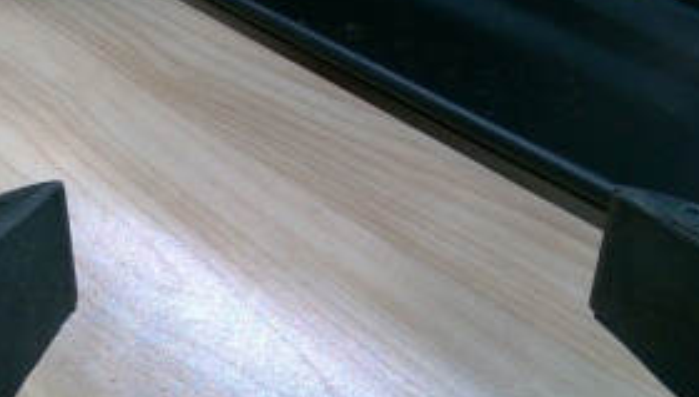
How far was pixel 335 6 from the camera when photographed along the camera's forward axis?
0.238 meters

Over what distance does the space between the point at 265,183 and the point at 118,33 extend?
96mm

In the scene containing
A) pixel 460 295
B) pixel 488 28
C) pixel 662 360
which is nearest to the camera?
pixel 662 360

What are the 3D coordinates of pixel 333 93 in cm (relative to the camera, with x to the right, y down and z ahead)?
(-0.7, -4.2, 21.7)

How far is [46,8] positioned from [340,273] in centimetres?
16.5

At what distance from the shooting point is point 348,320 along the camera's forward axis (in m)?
0.155

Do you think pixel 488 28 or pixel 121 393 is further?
pixel 488 28

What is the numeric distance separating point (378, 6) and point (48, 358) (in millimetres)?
195

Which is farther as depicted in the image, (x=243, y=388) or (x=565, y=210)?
(x=565, y=210)

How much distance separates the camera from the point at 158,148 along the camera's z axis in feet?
0.578

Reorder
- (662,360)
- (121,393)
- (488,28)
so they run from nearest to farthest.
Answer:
(662,360)
(121,393)
(488,28)

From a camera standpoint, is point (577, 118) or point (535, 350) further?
point (577, 118)

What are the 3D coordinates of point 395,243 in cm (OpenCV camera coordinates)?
(1.4, 1.4, 17.7)

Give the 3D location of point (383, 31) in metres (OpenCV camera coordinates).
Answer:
(0.014, -0.072, 0.234)

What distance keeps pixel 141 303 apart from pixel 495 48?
186 mm

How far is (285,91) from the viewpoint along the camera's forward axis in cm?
21.2

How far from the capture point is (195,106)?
7.62 inches

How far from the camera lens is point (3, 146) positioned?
0.161 m

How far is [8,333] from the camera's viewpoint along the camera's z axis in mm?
69

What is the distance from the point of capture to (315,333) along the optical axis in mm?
150

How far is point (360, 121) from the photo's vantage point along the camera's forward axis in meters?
0.211

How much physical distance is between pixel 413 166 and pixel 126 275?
0.107 meters

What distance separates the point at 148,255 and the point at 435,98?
0.122m
